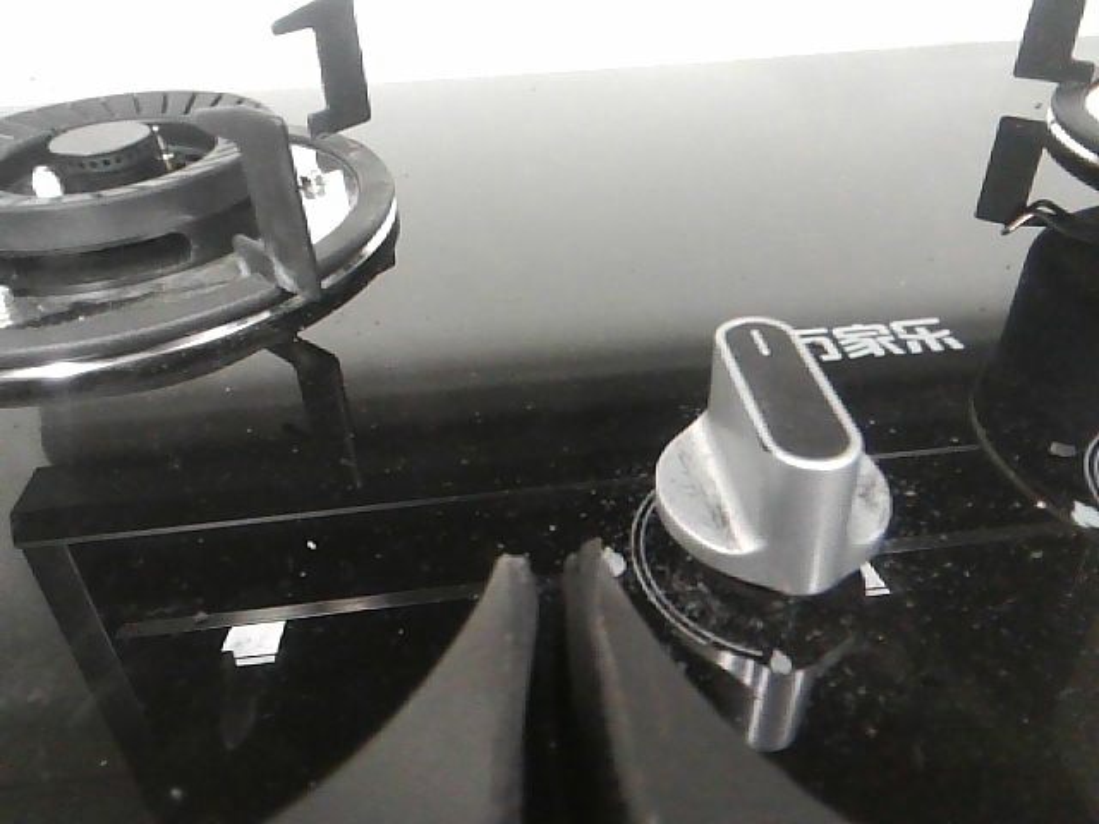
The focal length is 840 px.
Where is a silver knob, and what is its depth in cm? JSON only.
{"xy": [777, 460], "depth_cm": 13.0}
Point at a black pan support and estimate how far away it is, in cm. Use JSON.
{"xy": [157, 206], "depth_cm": 27.5}
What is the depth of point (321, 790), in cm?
6.5
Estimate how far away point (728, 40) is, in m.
0.564
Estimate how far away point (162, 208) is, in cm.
27.6
